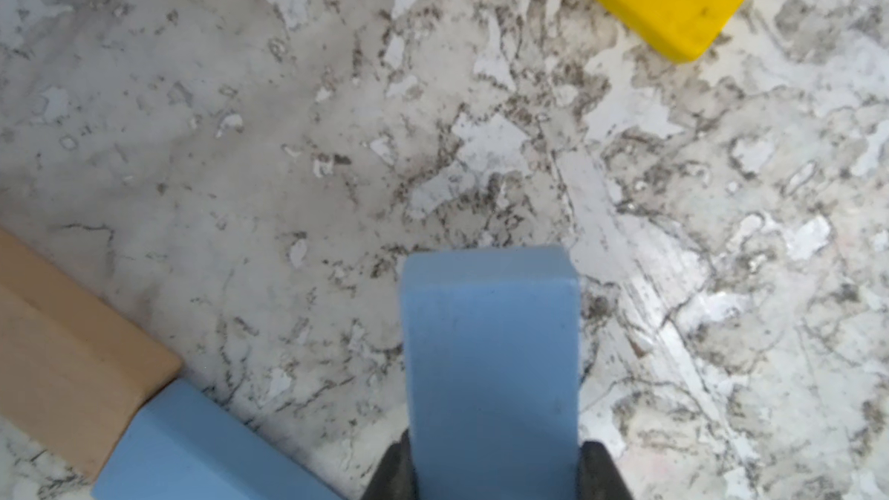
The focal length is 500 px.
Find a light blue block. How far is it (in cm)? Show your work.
Location: (489, 391)
Endpoints: (411, 433), (577, 422)
Apparent size = √((577 − 411)² + (433 − 422)²) = 166 px
Real size ≈ 2.7 cm
Depth = focal length × real size ÷ apparent size = 500 × 2.7 ÷ 166 = 8.1 cm
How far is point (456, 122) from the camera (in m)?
0.117
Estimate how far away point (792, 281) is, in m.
0.117
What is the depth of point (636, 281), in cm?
12.0
